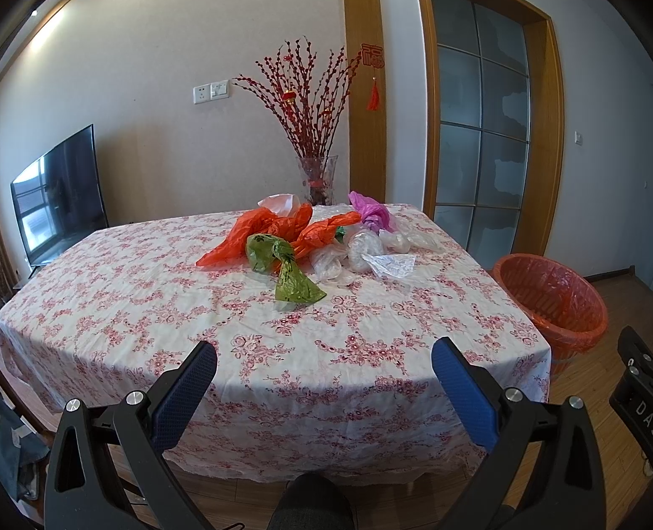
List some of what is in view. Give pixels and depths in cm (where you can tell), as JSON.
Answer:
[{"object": "orange plastic bag", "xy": [261, 227]}, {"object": "glass vase", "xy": [318, 179]}, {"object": "dark television", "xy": [59, 195]}, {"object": "pink-purple bag", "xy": [370, 211], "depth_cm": 47.3}, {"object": "green bag", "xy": [284, 267], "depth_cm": 35.4}]

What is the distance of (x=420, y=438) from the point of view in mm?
296

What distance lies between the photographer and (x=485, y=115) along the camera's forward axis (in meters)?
1.20

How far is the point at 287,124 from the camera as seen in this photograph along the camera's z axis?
742 mm

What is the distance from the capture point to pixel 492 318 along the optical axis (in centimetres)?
29.2

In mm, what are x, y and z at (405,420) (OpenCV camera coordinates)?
(95, 186, 260)

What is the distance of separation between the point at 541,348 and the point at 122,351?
528 mm

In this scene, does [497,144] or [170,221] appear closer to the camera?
[170,221]

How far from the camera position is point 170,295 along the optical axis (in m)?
0.35

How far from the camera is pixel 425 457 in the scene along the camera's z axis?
0.35 metres

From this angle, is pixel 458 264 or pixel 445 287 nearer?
pixel 445 287

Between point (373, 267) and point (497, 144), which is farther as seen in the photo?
point (497, 144)

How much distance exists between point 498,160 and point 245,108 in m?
1.54

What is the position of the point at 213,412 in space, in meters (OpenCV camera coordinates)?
(-0.132, 0.172, 0.246)

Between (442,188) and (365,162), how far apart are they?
2.169 feet

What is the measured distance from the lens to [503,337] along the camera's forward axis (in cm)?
25.8

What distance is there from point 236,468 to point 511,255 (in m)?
0.71

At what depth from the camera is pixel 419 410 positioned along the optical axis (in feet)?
0.82
